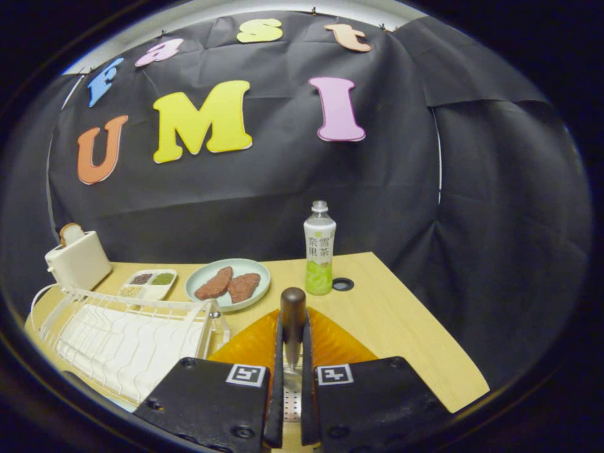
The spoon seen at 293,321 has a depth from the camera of 4.1 in.
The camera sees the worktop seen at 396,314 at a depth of 12.7 in.
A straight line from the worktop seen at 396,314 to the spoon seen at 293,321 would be 12.4 in long.
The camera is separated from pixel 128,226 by 21.0 in.
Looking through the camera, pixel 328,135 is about 22.2 in away.
